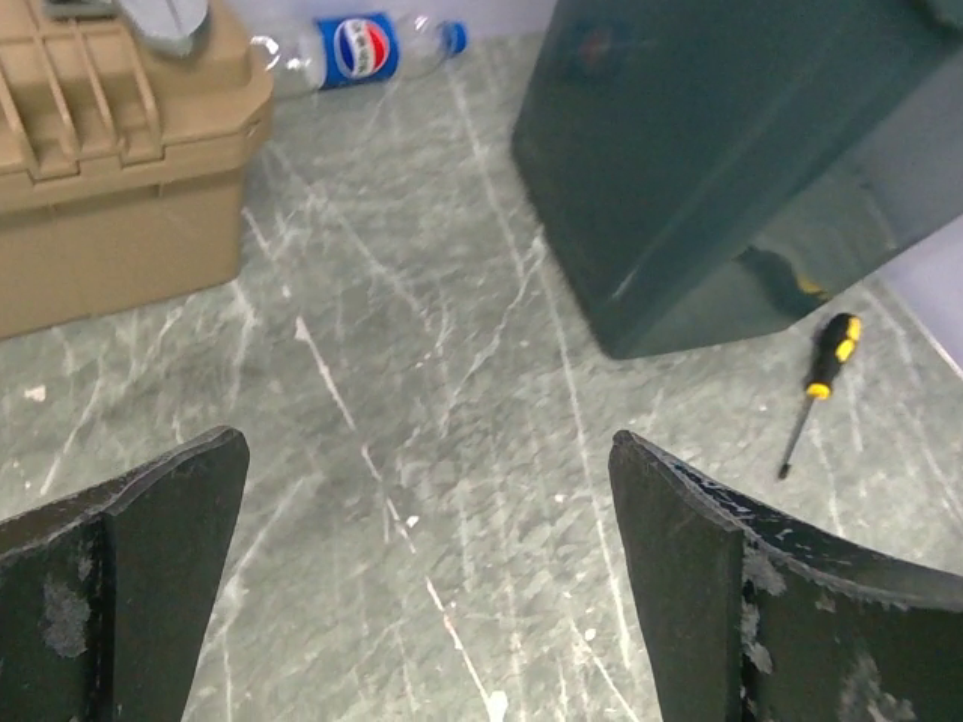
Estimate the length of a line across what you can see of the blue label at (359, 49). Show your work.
True size ≈ 6.9 cm
Endpoints: (325, 53), (397, 46)
Size in pixels = sqrt((397 - 325)^2 + (53 - 46)^2) = 72 px
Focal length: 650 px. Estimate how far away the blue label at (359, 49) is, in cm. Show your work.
Distance = focal length * true size / size in pixels = 650 * 6.9 / 72 = 62.3 cm
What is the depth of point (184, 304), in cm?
47.5
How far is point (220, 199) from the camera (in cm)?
39.5
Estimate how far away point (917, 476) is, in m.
0.580
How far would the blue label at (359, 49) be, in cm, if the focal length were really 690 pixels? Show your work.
Distance = focal length * true size / size in pixels = 690 * 6.9 / 72 = 66.1 cm
